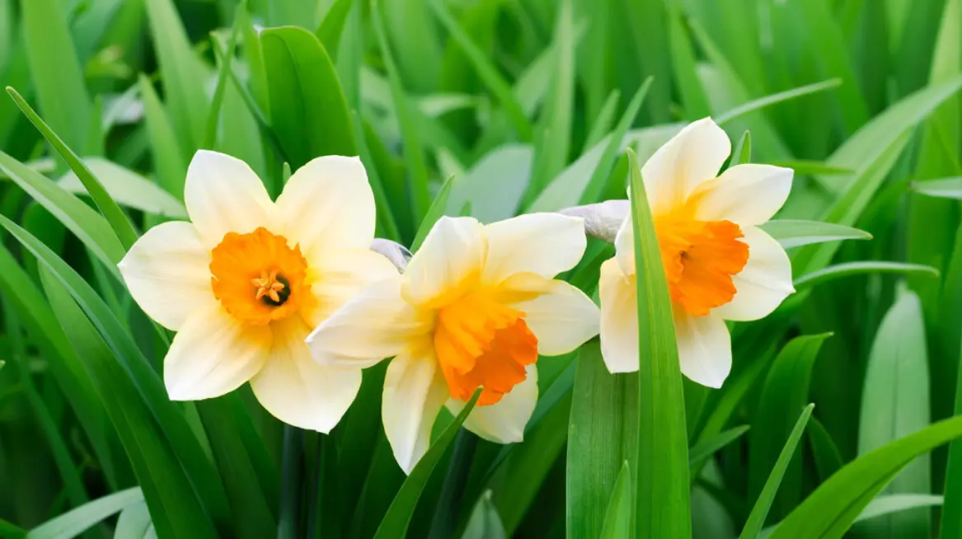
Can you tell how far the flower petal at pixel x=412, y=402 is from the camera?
38.0 cm

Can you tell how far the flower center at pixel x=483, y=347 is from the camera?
36.9 cm

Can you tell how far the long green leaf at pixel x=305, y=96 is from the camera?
52.1 cm

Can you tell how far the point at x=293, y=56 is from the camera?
50.6 cm

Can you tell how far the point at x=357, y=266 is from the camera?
37.4 cm

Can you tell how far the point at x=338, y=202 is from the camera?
38.2 cm

